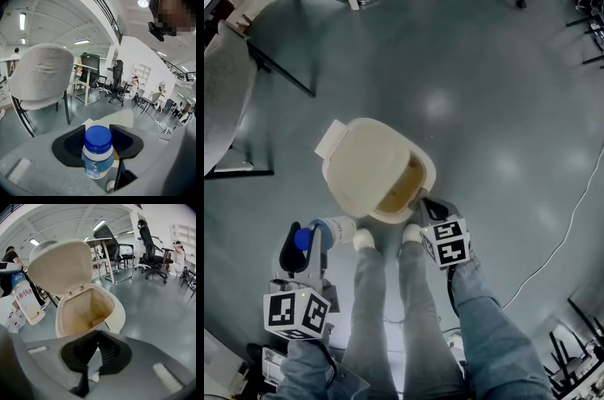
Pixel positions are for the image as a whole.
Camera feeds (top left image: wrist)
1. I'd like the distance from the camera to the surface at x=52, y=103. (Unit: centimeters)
About 38.9 cm from the camera.
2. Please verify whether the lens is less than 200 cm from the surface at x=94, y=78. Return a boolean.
True
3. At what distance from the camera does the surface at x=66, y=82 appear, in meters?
I'd say 0.363 m.
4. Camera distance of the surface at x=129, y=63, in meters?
Its depth is about 2.823 m.
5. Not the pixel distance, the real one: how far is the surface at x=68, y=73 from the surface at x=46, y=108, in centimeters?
Close to 87.5 cm.
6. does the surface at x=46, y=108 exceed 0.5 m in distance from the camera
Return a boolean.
True
